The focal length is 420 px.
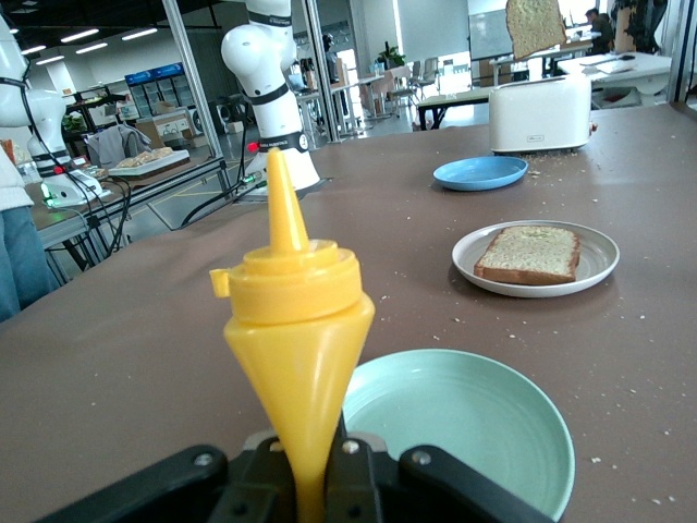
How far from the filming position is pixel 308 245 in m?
0.125

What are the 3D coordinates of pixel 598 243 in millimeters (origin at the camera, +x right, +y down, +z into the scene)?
(319, -26, 540)

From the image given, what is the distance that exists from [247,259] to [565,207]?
715 millimetres

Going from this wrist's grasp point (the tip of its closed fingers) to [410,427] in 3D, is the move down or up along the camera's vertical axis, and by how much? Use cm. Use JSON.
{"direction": "down", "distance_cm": 7.5}

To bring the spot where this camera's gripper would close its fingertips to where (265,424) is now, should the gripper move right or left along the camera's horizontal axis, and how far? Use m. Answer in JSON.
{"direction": "left", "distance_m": 0.068}

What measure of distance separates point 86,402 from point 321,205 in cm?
62.2

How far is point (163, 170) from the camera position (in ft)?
6.227

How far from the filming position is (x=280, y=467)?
0.358ft

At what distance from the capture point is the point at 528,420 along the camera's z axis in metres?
0.319

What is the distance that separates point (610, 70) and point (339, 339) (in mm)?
2952

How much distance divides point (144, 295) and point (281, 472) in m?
0.660

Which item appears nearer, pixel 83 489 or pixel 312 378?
pixel 312 378

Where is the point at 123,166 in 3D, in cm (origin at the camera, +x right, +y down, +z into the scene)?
(-99.4, -42.6, 182.6)

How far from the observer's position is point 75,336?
0.600 m

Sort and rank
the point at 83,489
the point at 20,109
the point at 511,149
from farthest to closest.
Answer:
the point at 20,109 > the point at 511,149 > the point at 83,489

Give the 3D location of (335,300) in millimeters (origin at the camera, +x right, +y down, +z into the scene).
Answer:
(-4, 10, 117)

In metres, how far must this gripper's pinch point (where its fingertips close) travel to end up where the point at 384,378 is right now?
0.233

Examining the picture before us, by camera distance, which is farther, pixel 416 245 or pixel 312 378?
pixel 416 245

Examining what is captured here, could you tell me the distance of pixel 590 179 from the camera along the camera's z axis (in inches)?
32.12

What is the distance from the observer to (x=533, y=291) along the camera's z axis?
0.470m

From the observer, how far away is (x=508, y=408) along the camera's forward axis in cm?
33.7

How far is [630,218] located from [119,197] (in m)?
1.580

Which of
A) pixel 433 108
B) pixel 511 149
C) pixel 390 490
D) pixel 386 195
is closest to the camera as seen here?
pixel 390 490

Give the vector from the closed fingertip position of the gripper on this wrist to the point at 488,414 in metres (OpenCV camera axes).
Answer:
(0.122, 0.063, 0.176)

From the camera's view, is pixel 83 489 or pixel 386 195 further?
pixel 386 195

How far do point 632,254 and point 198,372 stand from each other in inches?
21.78

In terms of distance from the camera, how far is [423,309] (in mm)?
508
